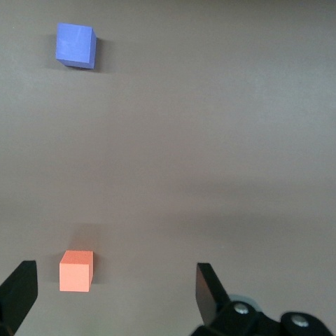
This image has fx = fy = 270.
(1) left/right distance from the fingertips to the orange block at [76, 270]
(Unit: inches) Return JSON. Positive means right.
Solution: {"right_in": -4.3}
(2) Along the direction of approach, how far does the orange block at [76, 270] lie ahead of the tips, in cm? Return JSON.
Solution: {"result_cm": 37.5}
